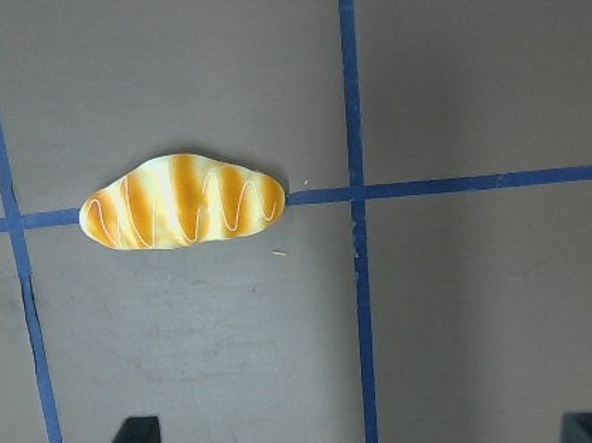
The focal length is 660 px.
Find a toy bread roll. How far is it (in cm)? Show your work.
Position in the image: (183, 203)
Edge pixels: (79, 214), (283, 185)
Apparent size = √((283 − 79)² + (214 − 185)²) = 206 px
Actual size ≈ 13.5 cm
Distance from the camera = focal length × actual size ÷ apparent size = 660 × 13.5 ÷ 206 = 43.3 cm
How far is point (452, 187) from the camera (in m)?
0.462
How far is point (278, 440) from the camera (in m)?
0.510
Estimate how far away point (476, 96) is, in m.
0.445
